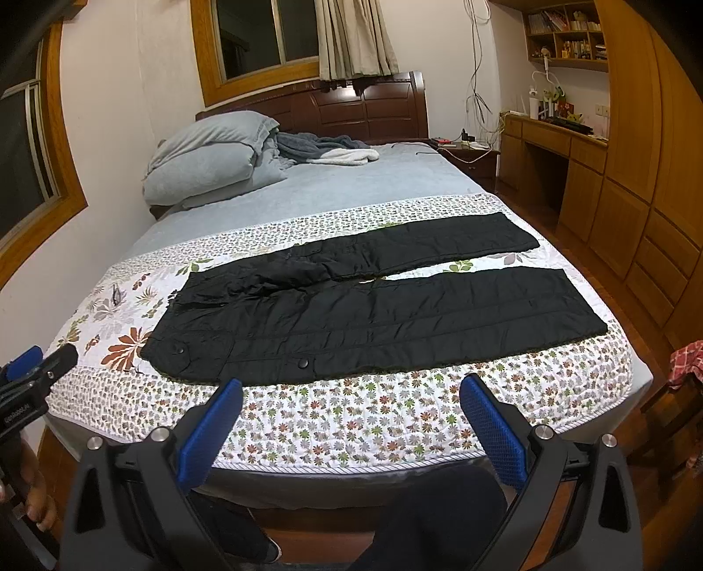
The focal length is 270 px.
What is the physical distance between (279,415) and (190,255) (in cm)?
73.8

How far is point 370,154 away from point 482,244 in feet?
3.360

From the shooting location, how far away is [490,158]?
1.637 metres

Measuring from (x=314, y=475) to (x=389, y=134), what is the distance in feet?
6.750

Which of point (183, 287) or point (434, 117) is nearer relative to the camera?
point (183, 287)

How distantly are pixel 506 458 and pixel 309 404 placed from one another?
0.331 m

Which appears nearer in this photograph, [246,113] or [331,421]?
[331,421]

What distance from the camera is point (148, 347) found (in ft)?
1.518

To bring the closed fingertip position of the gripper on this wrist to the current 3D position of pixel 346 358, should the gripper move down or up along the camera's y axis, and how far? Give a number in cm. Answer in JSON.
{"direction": "down", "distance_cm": 5.2}

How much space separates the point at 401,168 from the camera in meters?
1.191

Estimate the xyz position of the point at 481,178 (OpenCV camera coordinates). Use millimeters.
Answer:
(983, -911, 1723)

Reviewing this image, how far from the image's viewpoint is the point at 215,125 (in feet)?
3.457

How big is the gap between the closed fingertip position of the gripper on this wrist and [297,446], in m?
0.260

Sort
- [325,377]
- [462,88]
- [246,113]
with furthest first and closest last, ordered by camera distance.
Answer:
[462,88] → [246,113] → [325,377]

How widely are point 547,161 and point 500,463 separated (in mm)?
2397

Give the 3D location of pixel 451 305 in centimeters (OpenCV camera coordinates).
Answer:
(16.7, 1.2, 43.3)

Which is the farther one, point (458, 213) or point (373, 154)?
point (373, 154)

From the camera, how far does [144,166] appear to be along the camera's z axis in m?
1.551

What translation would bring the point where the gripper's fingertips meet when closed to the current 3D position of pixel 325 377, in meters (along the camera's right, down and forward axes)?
(-0.038, 0.079, 0.252)

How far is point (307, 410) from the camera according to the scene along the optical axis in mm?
354

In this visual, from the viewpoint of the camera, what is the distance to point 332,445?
31.4cm

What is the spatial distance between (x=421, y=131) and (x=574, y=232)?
4.278 ft

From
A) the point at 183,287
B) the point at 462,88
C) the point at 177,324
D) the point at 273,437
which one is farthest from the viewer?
the point at 462,88

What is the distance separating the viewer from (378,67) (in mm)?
1403

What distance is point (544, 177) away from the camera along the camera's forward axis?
64.22 inches

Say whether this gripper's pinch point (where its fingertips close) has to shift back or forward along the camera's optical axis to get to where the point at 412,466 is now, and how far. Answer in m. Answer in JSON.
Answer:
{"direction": "forward", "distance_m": 0.149}

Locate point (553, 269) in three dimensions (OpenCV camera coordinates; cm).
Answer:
(42.4, -6.3, 44.9)
